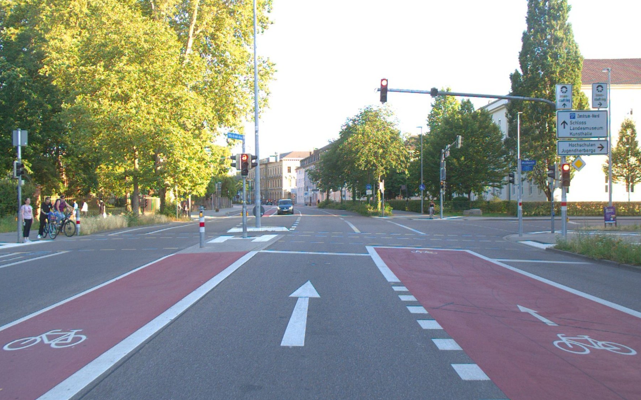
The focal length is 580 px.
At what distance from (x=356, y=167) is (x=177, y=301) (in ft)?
166

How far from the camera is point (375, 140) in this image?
54.4 meters

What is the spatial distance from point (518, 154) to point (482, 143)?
763 cm

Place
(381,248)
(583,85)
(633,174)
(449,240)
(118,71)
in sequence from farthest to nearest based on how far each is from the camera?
(583,85) > (633,174) > (118,71) > (449,240) > (381,248)

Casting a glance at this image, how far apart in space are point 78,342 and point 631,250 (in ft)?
45.2

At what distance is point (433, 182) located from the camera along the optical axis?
60.4 metres

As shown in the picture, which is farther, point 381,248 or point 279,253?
point 381,248

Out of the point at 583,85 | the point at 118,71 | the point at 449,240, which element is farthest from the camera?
the point at 583,85

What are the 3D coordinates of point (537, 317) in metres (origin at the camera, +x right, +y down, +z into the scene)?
(2.92, 1.51, 7.73)

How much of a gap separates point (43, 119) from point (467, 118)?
47670 mm

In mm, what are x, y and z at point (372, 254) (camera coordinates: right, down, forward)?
(1514, 1501, 16665)

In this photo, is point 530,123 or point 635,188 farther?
point 635,188

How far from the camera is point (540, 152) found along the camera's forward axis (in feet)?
176

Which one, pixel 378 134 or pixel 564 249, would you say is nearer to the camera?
pixel 564 249

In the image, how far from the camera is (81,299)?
9286 millimetres

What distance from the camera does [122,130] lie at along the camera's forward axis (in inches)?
1434

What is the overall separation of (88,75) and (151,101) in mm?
4476

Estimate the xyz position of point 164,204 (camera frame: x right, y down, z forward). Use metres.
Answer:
(-13.36, 0.35, 49.98)

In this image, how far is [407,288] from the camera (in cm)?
1030

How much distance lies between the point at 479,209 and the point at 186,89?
2812cm

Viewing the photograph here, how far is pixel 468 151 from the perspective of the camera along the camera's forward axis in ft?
185

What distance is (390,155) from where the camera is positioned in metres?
54.3

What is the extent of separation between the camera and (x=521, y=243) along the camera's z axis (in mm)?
23365
